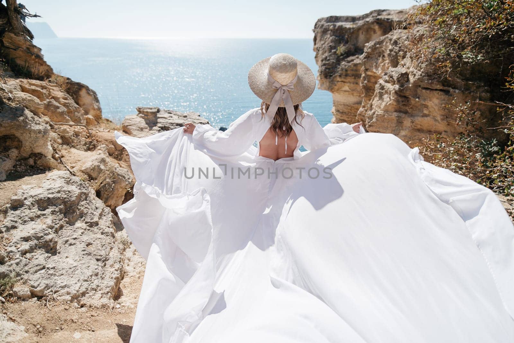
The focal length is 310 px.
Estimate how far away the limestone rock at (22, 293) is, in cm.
234.0
